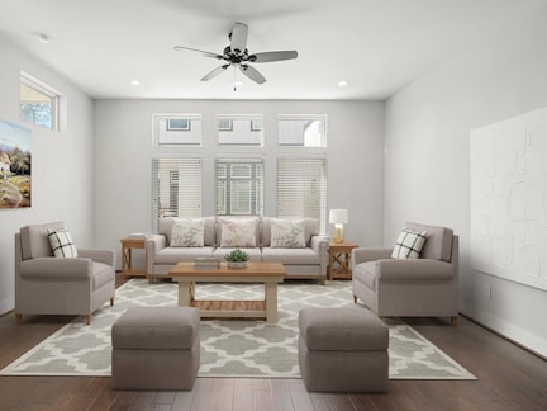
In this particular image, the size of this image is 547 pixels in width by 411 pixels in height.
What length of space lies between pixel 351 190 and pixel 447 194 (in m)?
2.25

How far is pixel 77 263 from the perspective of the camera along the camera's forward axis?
3.80 m

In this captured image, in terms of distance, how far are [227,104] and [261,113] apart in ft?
2.05

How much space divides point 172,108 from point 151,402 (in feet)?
17.6

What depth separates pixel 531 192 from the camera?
142 inches

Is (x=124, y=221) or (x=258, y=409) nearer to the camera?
(x=258, y=409)

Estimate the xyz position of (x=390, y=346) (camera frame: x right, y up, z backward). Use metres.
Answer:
(1.00, -1.22, -3.58)

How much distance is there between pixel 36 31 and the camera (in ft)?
12.6

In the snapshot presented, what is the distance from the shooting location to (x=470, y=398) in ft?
8.92

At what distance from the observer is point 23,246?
12.5ft

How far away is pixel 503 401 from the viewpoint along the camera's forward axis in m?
2.71

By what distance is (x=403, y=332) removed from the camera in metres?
3.96

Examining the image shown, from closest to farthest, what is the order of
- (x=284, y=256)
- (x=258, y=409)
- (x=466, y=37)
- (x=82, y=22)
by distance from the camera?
(x=258, y=409) → (x=82, y=22) → (x=466, y=37) → (x=284, y=256)

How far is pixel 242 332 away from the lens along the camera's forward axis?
3807mm

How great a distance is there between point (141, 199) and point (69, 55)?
2.84 metres

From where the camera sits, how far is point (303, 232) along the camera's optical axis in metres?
6.48

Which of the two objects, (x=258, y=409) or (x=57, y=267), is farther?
(x=57, y=267)

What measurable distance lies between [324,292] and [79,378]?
3475mm

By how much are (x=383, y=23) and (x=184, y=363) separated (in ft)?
11.5

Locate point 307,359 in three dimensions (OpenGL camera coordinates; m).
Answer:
(0.21, -1.03, -2.72)

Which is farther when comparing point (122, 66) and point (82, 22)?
point (122, 66)

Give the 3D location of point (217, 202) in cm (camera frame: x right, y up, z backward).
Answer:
(-102, 6, -701)

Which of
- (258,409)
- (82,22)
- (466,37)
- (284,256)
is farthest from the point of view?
(284,256)
